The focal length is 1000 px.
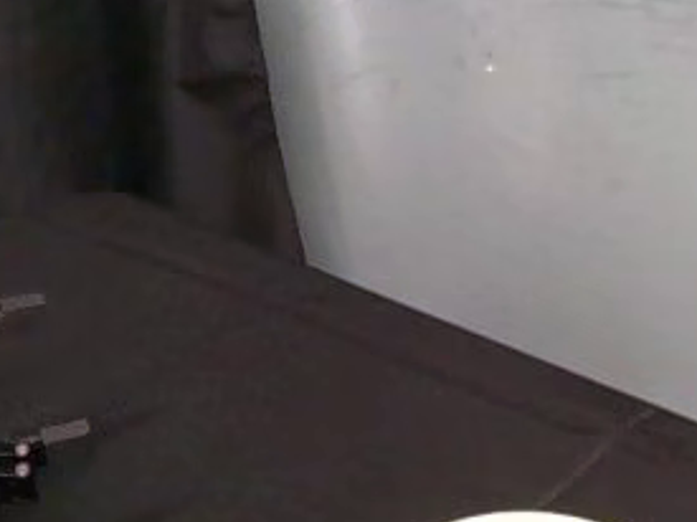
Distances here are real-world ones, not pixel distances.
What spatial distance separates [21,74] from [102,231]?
0.473 ft

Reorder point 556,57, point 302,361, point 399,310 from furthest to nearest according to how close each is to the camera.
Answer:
1. point 556,57
2. point 399,310
3. point 302,361

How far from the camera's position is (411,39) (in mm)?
972

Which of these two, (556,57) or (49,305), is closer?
(49,305)

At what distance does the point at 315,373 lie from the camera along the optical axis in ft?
1.958

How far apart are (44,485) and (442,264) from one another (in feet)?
1.959

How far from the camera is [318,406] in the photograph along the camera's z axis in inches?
22.22

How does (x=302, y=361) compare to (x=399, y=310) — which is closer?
(x=302, y=361)

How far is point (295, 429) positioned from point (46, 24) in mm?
470

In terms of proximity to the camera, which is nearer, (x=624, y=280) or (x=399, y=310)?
(x=399, y=310)

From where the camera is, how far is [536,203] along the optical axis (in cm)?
91.5

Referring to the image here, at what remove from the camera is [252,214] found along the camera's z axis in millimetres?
1025

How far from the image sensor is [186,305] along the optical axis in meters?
0.696

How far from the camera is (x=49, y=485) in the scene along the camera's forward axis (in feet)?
1.722

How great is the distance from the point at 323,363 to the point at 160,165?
16.33 inches

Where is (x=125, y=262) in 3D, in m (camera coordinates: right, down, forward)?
(-0.164, 0.003, 0.771)

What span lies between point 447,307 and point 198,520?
0.619 metres

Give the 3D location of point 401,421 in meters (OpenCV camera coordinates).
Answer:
(0.029, 0.088, 0.541)

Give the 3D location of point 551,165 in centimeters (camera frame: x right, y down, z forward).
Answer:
(17.9, -8.3, 88.6)

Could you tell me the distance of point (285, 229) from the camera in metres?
1.056

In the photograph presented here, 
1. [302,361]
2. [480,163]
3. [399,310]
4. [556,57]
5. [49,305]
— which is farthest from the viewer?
[480,163]

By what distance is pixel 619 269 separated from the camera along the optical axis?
86.3 centimetres

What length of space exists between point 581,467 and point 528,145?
464 millimetres
